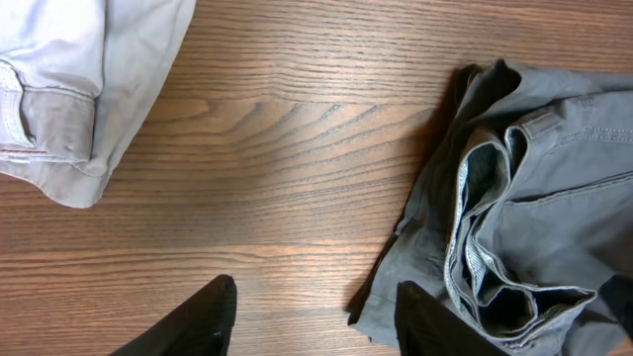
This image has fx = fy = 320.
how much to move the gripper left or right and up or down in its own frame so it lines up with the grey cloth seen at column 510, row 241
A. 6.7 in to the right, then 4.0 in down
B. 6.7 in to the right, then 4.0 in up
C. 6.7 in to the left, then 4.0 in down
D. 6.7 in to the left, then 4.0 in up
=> A
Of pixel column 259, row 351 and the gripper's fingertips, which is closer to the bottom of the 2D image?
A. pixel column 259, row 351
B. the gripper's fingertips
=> A
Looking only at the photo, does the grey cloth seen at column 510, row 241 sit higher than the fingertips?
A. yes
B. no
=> A
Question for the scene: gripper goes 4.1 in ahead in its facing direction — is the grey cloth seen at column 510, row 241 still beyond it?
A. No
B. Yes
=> B
